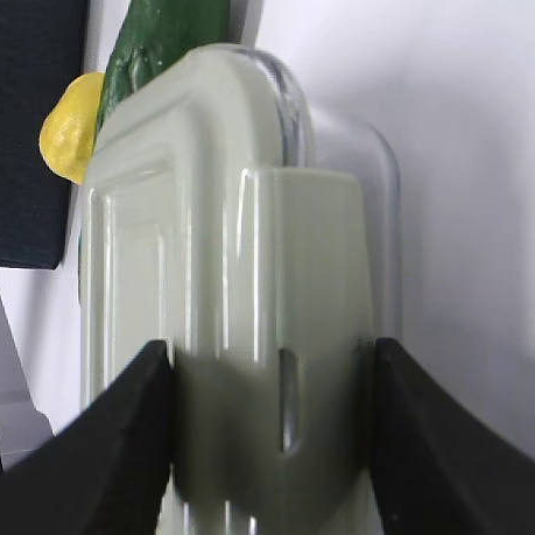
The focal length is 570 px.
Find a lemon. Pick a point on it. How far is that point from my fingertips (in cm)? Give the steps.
Where the fingertips would meet: at (271, 378), depth ~ 12.1 cm
Lemon: at (68, 133), depth ~ 28.2 cm
Ahead = object depth - fingertip depth = 28.2 - 12.1 = 16.1 cm
Right of the fingertips ~ -10.1 cm
Down from the fingertips ~ -8.7 cm
Total distance = sqrt(ahead**2 + right**2 + down**2) = sqrt(16.1**2 + (-10.1)**2 + (-8.7)**2) = 20.9 cm
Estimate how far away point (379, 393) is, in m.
0.103
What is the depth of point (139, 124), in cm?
13.8
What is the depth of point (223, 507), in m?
0.101
